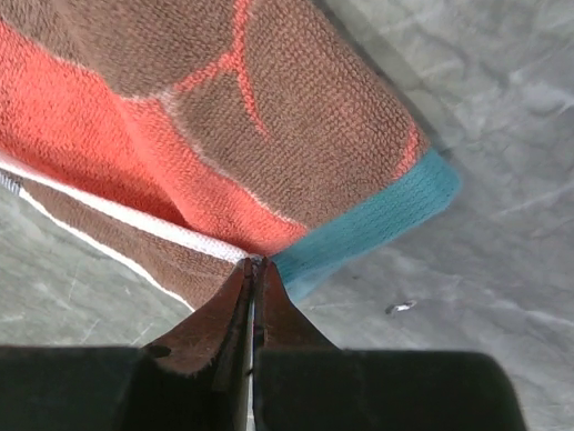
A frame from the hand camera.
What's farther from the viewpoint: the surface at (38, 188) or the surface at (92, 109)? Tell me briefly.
The surface at (38, 188) sits farther back.

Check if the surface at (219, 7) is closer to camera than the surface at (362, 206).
yes

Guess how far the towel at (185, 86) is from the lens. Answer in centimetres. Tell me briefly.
It's about 12.0cm away.

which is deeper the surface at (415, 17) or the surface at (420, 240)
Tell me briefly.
I'd go with the surface at (420, 240).

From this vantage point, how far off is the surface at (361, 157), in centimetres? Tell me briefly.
Somewhere near 12.0cm.

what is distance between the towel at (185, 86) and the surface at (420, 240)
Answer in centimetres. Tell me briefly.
Close to 8.6cm.

